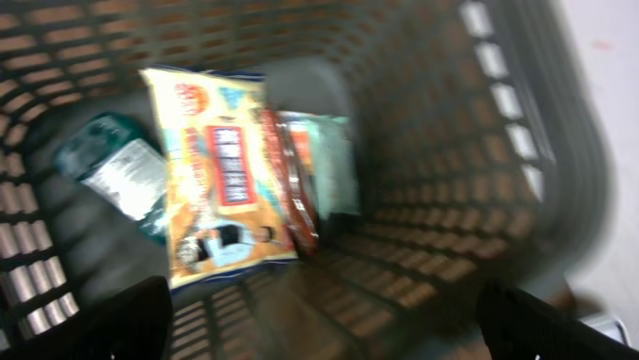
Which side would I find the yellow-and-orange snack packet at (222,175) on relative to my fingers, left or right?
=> Aligning the TCP with the yellow-and-orange snack packet at (222,175) requires a shift to the left.
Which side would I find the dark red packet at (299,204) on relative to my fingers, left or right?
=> Aligning the TCP with the dark red packet at (299,204) requires a shift to the left.
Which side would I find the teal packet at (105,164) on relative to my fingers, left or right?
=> Aligning the TCP with the teal packet at (105,164) requires a shift to the left.
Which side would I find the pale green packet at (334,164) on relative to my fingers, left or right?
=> Aligning the TCP with the pale green packet at (334,164) requires a shift to the right.
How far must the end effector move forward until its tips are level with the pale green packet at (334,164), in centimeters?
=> The forward distance from the fingertips along the tool axis to the pale green packet at (334,164) is 29.0 cm.
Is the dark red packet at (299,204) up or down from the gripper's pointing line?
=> In the gripper's frame, the vertical direction toward the dark red packet at (299,204) is down.
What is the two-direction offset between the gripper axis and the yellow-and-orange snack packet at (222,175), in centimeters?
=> The sideways and vertical offset from the gripper's axis to the yellow-and-orange snack packet at (222,175) is 9.9 cm to the left and 6.5 cm down.
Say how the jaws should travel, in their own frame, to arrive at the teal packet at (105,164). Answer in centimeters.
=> The hand-frame displacement from the fingertips to the teal packet at (105,164) is 21.0 cm to the left, 5.1 cm down and 21.6 cm forward.
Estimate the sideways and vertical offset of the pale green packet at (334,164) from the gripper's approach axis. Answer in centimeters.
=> Aligning the claw with the pale green packet at (334,164) in the gripper's own frame takes 1.6 cm to the right and 8.3 cm down.
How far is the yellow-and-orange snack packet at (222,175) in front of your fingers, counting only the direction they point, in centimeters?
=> Along the gripper's pointing direction, the yellow-and-orange snack packet at (222,175) lies ahead of the fingertips by 22.1 cm.
